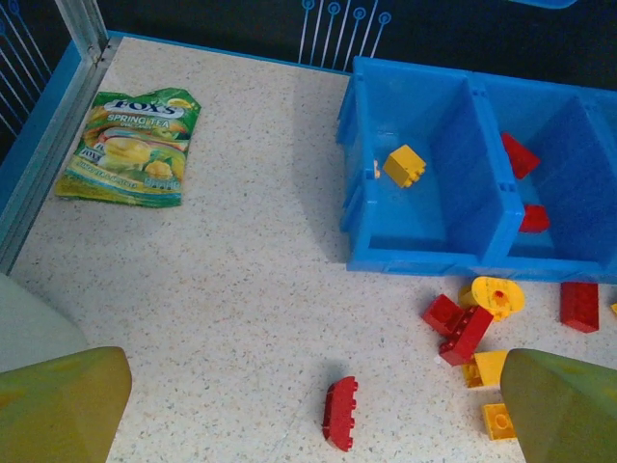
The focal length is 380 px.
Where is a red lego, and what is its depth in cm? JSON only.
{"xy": [579, 296], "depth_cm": 44.1}
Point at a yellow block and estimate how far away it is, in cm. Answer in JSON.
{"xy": [403, 166], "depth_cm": 47.7}
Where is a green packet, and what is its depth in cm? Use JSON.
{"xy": [129, 156], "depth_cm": 43.0}
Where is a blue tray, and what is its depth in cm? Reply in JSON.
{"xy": [453, 224], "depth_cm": 46.0}
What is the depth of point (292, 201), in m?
0.468
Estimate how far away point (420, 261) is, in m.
0.394
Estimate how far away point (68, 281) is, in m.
0.383
